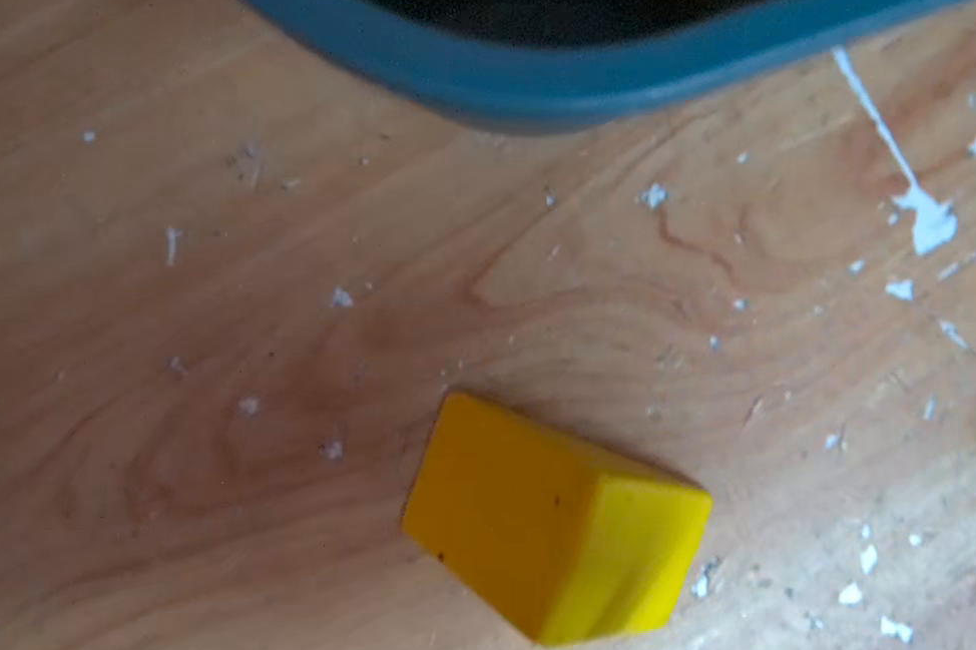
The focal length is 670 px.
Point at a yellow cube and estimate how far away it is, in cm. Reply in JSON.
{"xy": [564, 527], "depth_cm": 11.1}
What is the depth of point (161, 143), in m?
0.126
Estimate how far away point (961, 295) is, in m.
0.140
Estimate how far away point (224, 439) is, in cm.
13.2
